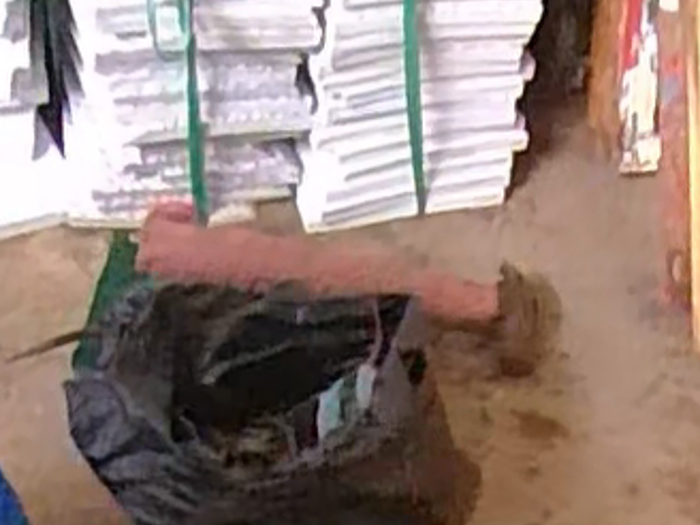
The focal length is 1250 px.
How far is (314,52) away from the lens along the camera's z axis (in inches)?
32.98

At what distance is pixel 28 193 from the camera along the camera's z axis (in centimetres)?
92.7

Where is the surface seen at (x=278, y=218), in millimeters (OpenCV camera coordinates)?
(-50, -32, 906)

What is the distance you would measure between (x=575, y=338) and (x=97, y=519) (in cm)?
32.4

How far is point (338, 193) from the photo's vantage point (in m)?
0.90

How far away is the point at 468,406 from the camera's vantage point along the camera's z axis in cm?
80.1

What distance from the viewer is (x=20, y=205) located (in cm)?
93.0

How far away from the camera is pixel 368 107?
0.87 meters

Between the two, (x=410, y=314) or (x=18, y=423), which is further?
(x=18, y=423)

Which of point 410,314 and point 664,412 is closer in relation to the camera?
point 410,314

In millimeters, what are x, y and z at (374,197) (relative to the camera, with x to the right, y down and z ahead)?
(18, -47, 904)

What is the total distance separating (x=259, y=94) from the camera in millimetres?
849

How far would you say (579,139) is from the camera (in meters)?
0.97

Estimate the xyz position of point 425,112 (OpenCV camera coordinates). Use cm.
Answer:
(5.4, -10.8, 89.3)

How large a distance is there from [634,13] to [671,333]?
241 millimetres

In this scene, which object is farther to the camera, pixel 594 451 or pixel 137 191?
pixel 137 191

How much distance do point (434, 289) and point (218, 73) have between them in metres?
0.20

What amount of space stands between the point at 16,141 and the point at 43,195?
0.05m

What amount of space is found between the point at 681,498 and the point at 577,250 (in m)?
0.21

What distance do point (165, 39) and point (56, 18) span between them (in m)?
0.11

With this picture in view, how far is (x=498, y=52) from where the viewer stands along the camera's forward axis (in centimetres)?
87.4
